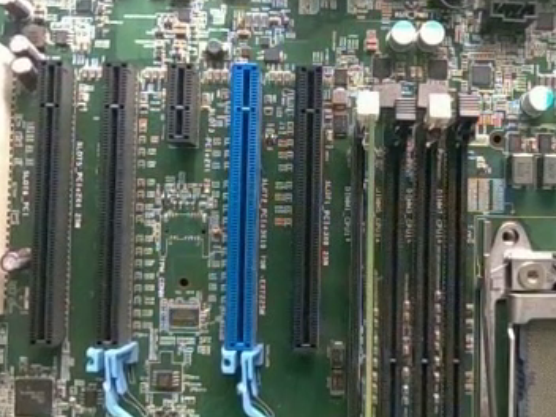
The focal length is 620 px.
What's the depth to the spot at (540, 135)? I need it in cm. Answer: 20.2 cm
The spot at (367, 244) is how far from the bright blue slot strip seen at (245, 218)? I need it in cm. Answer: 4.0 cm
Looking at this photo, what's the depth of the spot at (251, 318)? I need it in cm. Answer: 19.8 cm
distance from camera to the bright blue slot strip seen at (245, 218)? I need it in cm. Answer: 20.1 cm
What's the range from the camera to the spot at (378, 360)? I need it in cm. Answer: 20.0 cm
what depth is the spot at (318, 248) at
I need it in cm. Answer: 20.0 cm
